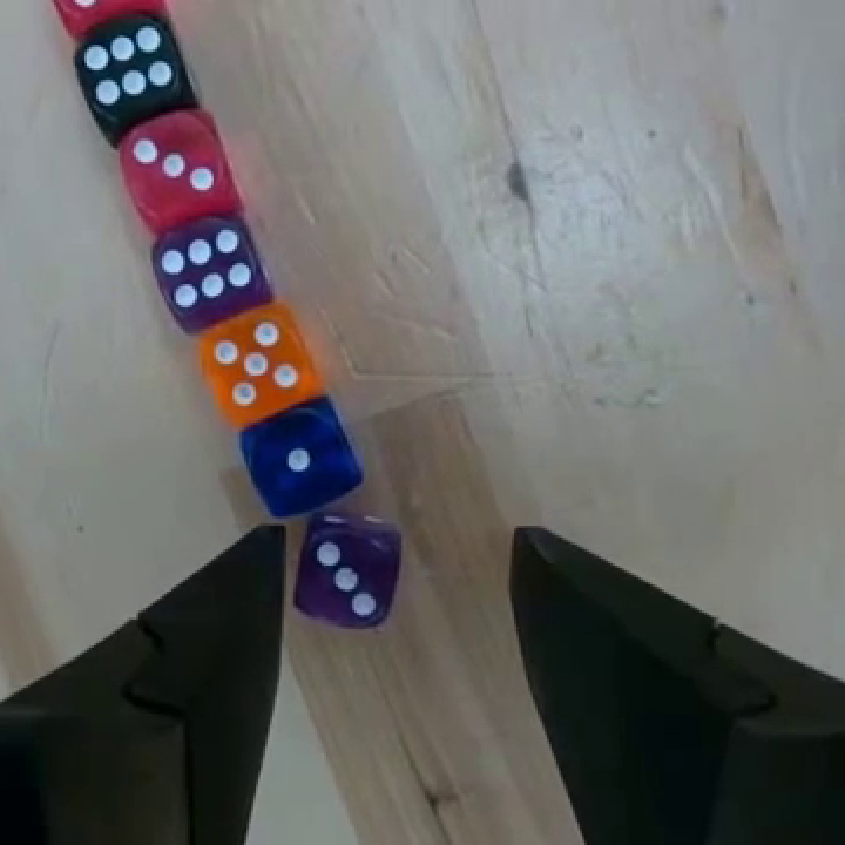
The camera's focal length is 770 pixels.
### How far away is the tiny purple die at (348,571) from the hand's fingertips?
About 0.9 cm

